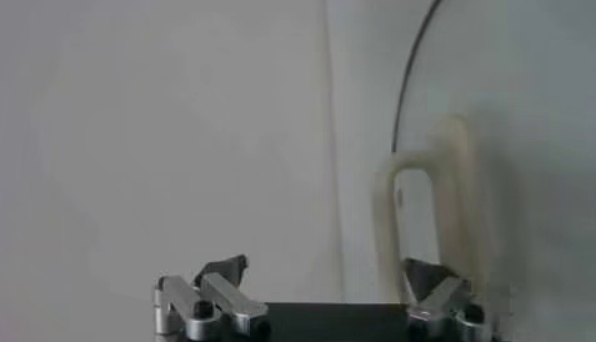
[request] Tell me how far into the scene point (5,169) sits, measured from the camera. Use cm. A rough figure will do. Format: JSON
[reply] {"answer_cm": 50}
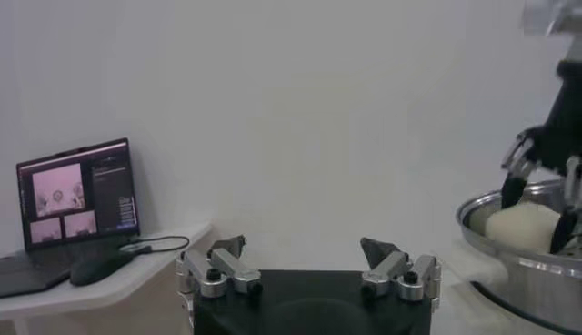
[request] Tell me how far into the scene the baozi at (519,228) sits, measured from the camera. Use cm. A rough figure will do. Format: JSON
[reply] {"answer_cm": 34}
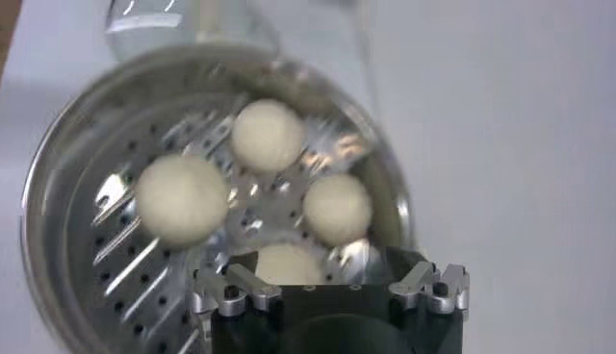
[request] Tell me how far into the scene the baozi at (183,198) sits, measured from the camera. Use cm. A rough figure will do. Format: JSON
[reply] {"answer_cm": 26}
